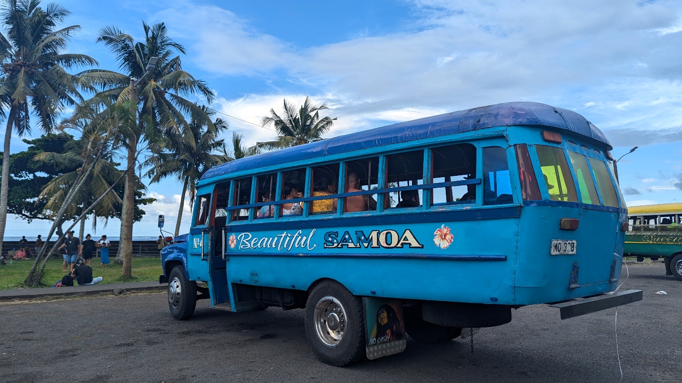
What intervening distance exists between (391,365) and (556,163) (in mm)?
2857

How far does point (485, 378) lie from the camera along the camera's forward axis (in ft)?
17.1

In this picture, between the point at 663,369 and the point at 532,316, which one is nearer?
the point at 663,369

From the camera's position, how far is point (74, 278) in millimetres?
14703

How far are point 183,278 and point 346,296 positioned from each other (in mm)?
4112

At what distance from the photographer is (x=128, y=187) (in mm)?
17141

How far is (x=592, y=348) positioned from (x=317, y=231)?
3.86 m

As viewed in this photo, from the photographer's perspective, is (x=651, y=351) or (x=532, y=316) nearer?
(x=651, y=351)

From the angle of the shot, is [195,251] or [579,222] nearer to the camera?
[579,222]

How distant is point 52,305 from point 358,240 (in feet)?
29.3

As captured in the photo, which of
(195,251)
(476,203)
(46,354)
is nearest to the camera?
(476,203)

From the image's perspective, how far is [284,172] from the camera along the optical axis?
6.90m

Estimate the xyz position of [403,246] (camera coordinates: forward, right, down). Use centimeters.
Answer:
(512, 62, 55)

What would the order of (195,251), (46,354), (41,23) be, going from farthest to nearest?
(41,23) → (195,251) → (46,354)

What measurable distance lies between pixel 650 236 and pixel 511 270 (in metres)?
14.7

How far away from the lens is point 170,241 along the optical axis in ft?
32.8

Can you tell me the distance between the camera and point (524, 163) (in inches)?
174

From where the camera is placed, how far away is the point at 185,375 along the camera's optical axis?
5.44m

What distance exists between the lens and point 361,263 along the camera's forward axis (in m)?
5.52

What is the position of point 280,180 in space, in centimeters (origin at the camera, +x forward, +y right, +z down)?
(692, -82, -15)

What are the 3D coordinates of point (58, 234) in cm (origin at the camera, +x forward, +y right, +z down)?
(1694, -937, 143)

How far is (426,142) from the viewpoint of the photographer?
5.11 m

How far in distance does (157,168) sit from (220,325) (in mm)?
16381
